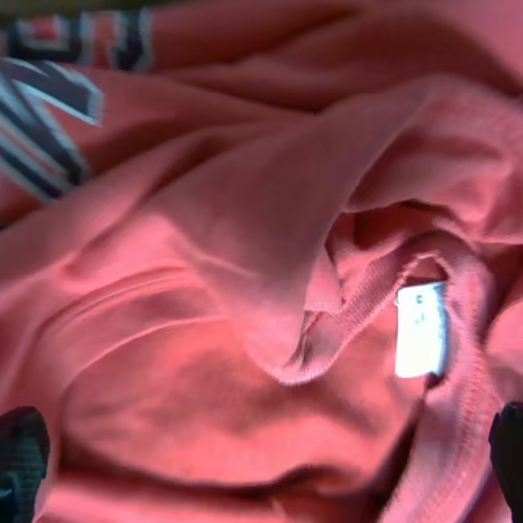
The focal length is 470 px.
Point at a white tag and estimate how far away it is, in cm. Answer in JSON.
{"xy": [420, 298], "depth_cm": 15.2}
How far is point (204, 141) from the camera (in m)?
0.137
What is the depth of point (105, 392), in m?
0.160
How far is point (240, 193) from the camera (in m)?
0.127
